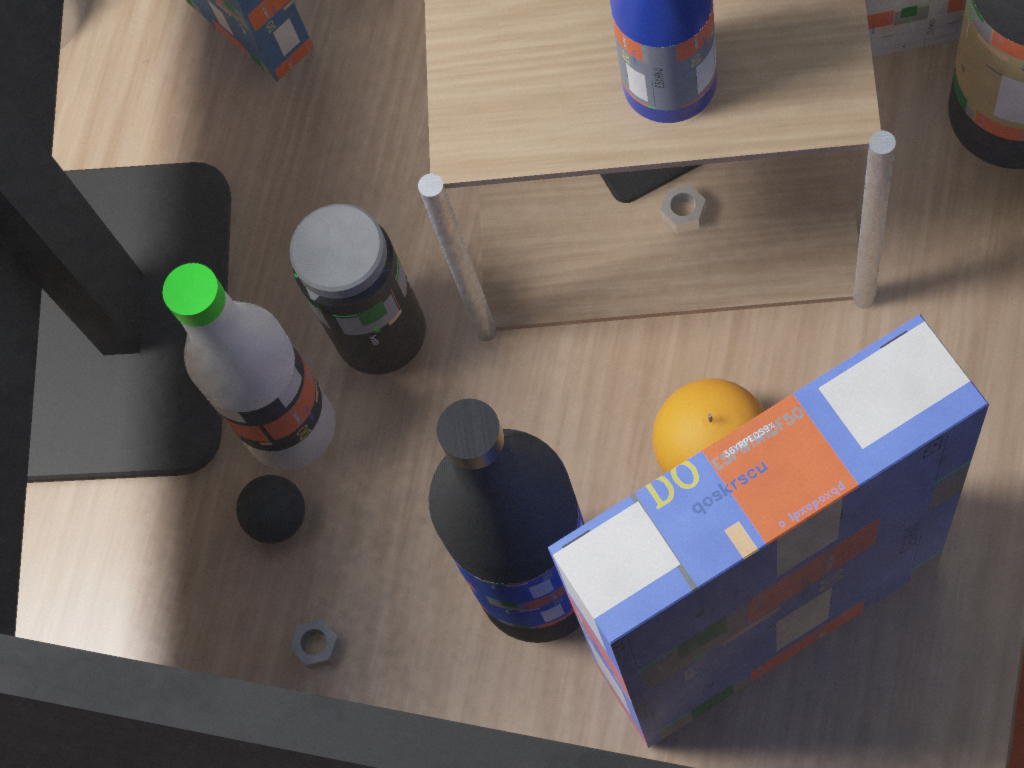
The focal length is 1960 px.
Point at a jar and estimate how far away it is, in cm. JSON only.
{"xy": [357, 288], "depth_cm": 113.6}
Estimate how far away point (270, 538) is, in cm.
120.7
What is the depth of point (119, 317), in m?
1.239
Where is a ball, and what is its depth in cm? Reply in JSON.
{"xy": [270, 509], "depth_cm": 119.8}
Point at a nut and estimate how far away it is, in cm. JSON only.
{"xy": [679, 197], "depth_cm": 126.4}
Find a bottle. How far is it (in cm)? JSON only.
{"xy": [250, 371], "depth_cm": 110.7}
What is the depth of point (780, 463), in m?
0.906
